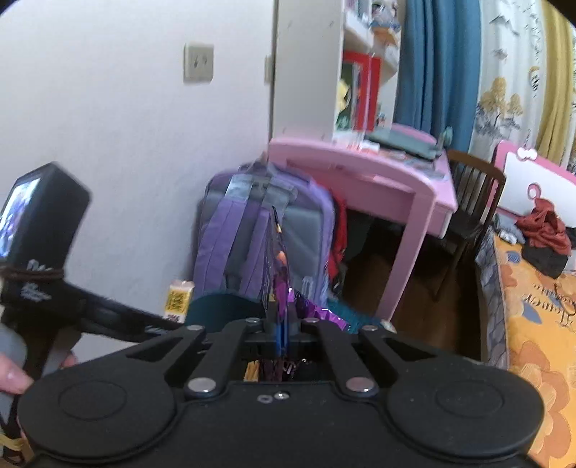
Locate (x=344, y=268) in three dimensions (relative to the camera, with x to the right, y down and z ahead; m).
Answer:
(0.255, 0.097, 1.081)

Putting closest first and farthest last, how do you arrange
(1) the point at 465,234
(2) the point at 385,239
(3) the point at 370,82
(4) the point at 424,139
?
(3) the point at 370,82 < (1) the point at 465,234 < (4) the point at 424,139 < (2) the point at 385,239

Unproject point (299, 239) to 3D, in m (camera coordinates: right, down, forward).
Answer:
(0.033, -0.010, 0.512)

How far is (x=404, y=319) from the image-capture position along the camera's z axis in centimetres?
117.2

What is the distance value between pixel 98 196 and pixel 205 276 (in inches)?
10.99

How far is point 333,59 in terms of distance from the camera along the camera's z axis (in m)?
0.565

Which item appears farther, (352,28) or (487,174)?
(487,174)

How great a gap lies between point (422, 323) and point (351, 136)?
0.937 metres

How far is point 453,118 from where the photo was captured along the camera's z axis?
1.246m

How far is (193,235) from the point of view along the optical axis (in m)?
0.637

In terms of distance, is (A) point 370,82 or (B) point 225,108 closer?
(B) point 225,108

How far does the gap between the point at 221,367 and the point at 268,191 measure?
0.463 meters

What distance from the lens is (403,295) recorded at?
1.310 metres

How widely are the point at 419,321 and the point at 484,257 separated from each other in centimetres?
50.8

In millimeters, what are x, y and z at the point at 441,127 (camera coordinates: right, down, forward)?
(970, -714, 1309)

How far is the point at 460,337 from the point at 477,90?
1396 mm

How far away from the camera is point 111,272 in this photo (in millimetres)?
455

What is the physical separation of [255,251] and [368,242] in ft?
4.334

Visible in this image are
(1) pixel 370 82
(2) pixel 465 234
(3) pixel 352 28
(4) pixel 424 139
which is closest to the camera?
(3) pixel 352 28

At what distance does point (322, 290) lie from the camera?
0.583 metres

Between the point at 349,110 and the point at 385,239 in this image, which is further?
the point at 385,239

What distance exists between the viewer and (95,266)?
41.6 centimetres

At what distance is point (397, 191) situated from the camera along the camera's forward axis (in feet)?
2.077
